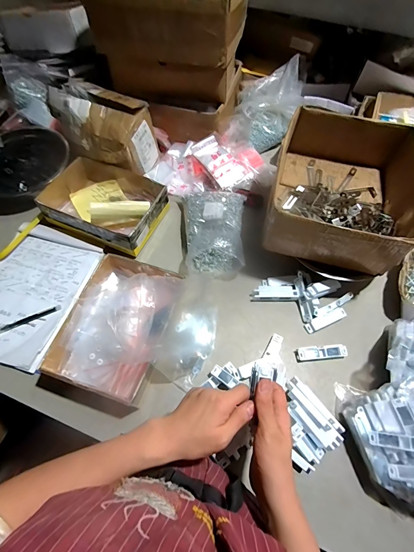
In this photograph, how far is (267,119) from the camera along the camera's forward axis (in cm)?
77.4

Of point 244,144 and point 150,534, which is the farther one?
point 244,144

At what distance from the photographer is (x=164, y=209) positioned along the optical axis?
727 mm

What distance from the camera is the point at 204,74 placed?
2.156 ft

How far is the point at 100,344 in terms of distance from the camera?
0.547 metres

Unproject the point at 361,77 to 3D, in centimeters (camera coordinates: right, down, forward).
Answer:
(40.9, -52.6, 77.1)

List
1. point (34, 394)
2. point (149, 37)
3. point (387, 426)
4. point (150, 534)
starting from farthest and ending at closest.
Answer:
point (149, 37) → point (34, 394) → point (387, 426) → point (150, 534)

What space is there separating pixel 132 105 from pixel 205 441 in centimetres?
69.8

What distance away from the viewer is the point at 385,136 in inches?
24.21

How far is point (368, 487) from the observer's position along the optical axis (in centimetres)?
46.8

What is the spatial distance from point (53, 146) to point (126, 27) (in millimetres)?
332

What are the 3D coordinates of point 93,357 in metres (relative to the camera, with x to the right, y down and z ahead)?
(-0.210, 0.151, 0.539)

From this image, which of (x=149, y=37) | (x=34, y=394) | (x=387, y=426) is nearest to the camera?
(x=387, y=426)

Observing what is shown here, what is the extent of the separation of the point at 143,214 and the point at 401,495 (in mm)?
663

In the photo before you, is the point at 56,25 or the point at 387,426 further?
the point at 56,25

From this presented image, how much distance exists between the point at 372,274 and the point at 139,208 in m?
0.495

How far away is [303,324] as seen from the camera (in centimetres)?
59.5

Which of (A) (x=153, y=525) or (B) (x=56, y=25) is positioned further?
(B) (x=56, y=25)

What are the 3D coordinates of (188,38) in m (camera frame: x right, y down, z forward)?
(-0.037, -0.481, 0.590)

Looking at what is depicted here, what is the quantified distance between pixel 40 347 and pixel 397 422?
624 mm

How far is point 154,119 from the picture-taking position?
79.8cm

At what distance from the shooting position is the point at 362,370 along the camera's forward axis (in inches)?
22.01

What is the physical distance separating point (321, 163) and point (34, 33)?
35.36 inches
